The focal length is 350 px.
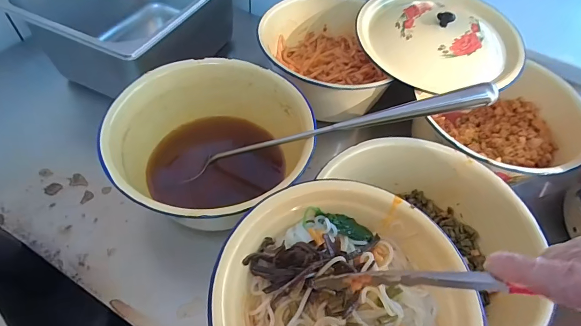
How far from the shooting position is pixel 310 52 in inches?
25.37

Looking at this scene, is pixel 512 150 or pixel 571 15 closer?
pixel 512 150

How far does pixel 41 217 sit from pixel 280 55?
1.420ft

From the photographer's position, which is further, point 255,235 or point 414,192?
point 414,192

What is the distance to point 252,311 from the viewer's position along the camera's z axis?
278 millimetres

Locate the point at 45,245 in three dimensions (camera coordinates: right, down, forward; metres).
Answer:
(-0.304, 0.102, 0.439)

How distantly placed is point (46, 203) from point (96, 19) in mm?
430

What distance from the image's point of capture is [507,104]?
22.13 inches

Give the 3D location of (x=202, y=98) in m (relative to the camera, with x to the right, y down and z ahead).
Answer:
(-0.130, -0.097, 0.521)

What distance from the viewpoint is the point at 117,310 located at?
0.399 m

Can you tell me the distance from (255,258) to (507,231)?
29.3 centimetres

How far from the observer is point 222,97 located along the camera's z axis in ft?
1.719

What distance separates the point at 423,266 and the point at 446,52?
0.336 meters

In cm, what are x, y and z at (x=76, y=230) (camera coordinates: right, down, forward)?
(-27.6, 8.7, 45.4)

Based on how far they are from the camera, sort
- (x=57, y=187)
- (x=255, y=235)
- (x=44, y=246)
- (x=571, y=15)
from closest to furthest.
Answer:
(x=255, y=235) < (x=44, y=246) < (x=57, y=187) < (x=571, y=15)

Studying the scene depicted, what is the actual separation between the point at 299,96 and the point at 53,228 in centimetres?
36.2

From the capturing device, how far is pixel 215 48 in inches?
27.38

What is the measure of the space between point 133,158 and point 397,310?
14.05 inches

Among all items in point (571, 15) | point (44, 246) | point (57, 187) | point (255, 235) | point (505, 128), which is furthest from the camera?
point (571, 15)

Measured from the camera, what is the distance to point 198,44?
0.669 metres

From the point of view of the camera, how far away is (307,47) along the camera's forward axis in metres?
0.650

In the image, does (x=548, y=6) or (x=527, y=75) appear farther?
(x=548, y=6)

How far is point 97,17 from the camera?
0.718m
